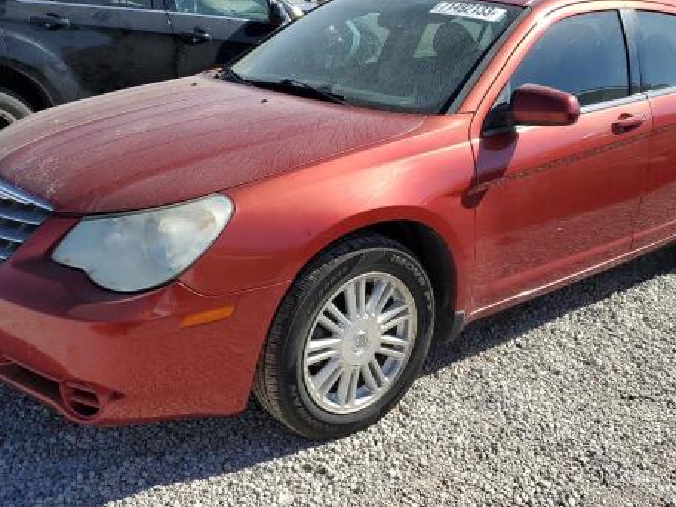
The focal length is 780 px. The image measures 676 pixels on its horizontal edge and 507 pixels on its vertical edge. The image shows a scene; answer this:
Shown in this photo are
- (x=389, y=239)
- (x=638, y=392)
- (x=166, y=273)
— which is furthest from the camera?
(x=638, y=392)

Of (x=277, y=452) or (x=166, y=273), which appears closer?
(x=166, y=273)

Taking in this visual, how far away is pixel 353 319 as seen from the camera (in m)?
2.79

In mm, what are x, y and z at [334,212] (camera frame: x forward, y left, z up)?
(2564, 12, 134)

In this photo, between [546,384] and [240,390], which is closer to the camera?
[240,390]

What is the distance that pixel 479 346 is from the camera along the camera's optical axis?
362 centimetres

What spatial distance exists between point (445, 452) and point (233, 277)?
1.04 meters

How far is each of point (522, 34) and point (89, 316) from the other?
2086 millimetres

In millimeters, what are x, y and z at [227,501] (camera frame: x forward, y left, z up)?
(2553, 352, -792)

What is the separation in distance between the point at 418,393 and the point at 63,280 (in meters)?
1.50

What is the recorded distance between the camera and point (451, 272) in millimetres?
3014

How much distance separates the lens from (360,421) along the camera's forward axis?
291 centimetres

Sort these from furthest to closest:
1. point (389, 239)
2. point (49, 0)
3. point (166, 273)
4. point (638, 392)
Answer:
point (49, 0), point (638, 392), point (389, 239), point (166, 273)

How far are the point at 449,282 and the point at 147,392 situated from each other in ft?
4.01

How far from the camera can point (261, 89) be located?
3508 millimetres

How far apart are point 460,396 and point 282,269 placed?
1116mm

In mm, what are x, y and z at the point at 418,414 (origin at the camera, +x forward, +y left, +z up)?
(3069, -315, -624)

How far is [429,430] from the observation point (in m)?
2.96

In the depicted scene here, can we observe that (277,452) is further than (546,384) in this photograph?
No

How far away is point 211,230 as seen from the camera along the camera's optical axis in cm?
241

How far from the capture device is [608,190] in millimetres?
3539

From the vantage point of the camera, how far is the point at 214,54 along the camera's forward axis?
5874mm

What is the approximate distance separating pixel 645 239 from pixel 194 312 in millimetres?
2552
